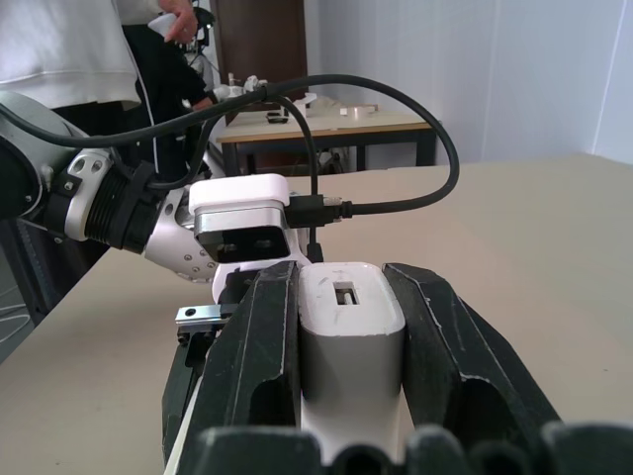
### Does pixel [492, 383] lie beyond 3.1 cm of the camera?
Yes

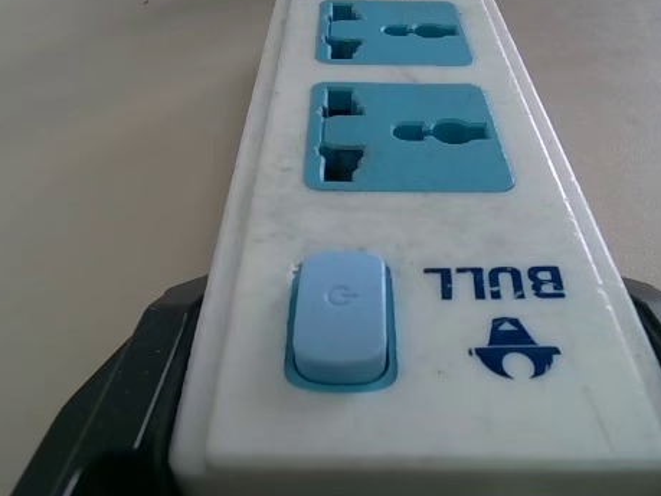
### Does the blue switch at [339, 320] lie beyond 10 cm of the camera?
No

